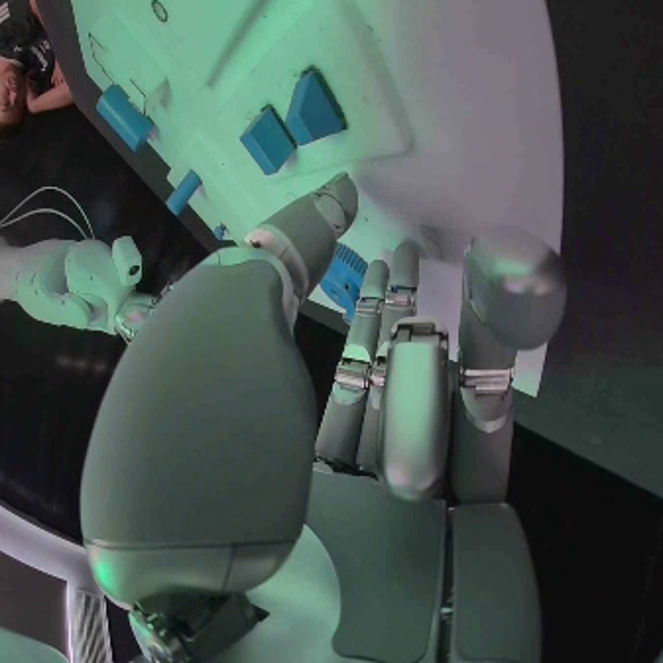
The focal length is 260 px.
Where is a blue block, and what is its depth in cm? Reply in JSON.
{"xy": [268, 138], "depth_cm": 11.3}
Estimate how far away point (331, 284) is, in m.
0.19
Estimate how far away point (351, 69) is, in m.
0.08
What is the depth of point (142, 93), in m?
0.15
